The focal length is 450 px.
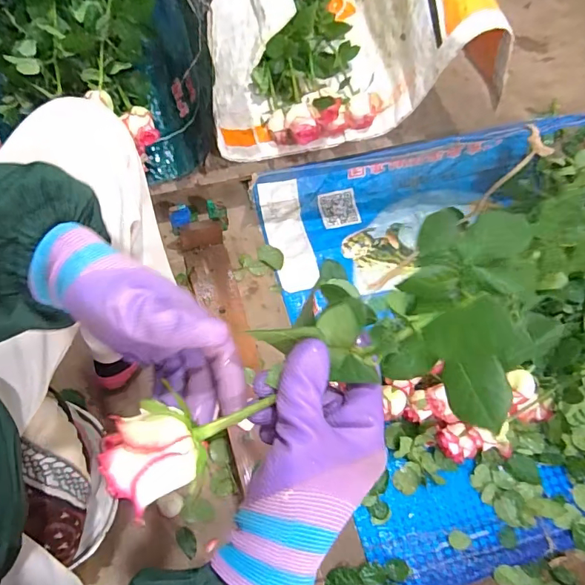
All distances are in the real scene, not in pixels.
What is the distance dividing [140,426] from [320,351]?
11.2 cm

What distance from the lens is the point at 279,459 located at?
23.8cm

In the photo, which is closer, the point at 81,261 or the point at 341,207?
the point at 81,261

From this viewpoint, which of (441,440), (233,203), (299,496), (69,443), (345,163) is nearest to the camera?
(299,496)

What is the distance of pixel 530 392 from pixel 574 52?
0.919 metres

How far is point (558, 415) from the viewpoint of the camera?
2.752ft

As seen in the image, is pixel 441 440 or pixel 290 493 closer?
pixel 290 493

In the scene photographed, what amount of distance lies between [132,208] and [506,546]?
2.541ft

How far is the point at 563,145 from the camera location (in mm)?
1142

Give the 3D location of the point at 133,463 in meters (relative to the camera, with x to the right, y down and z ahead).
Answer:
(-0.086, 0.093, 0.222)

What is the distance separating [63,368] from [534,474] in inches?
32.92

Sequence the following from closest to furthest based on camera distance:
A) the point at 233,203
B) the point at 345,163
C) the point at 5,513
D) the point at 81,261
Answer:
the point at 81,261, the point at 5,513, the point at 345,163, the point at 233,203

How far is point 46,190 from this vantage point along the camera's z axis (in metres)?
0.281

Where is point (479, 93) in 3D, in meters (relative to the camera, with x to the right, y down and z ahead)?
(0.403, -0.431, 1.162)

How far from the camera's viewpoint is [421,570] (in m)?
0.713

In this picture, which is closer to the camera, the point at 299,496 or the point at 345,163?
the point at 299,496

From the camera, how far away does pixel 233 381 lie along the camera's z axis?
0.925 feet

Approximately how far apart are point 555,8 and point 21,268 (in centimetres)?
149.1

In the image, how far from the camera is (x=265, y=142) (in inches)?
35.41

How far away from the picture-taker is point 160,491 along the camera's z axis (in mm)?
227

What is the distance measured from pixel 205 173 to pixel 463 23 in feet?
1.511

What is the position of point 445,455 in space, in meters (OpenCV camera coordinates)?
(0.256, 0.284, 0.784)

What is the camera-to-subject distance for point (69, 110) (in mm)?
428
